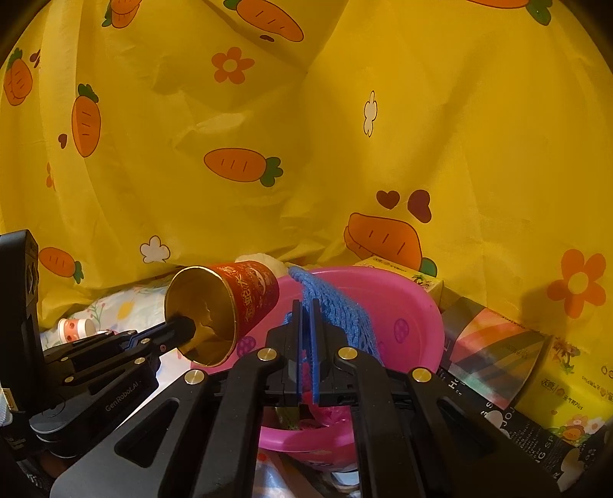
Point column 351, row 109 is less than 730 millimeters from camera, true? Yep.
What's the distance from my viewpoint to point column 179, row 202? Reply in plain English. Approximately 443 millimeters.
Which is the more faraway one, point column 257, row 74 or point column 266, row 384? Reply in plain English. My answer is point column 257, row 74.
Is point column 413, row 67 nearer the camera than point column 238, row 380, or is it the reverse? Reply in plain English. It's point column 238, row 380.
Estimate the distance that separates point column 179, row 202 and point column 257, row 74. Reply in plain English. Approximately 312 millimeters.
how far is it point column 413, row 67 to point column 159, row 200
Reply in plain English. 494 millimeters
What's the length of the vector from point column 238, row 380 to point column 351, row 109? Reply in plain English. I'd say 402 millimeters.
